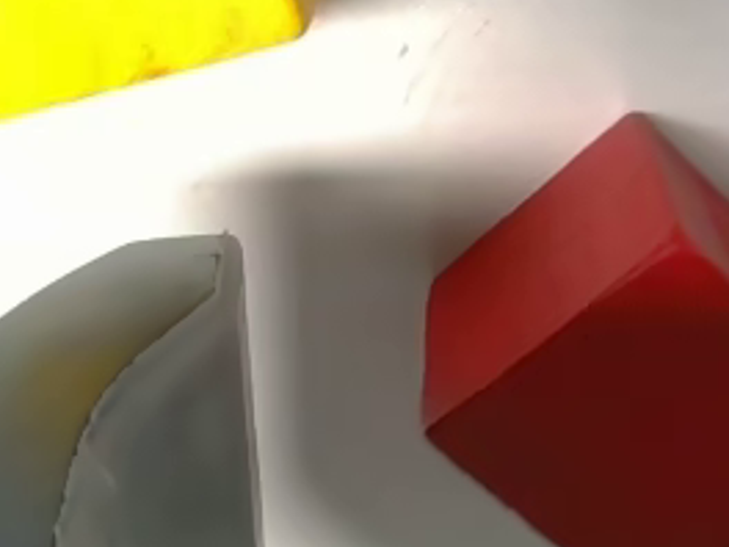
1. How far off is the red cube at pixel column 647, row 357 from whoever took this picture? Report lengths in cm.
The red cube at pixel column 647, row 357 sits 13.0cm from the camera.
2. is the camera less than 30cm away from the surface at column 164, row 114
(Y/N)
Y
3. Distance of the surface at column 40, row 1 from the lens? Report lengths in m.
The camera sees the surface at column 40, row 1 at a depth of 0.113m.
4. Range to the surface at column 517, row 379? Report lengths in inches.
The camera sees the surface at column 517, row 379 at a depth of 5.2in.
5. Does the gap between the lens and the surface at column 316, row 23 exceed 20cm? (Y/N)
N
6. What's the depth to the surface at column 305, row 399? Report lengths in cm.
The depth of the surface at column 305, row 399 is 18.5cm.
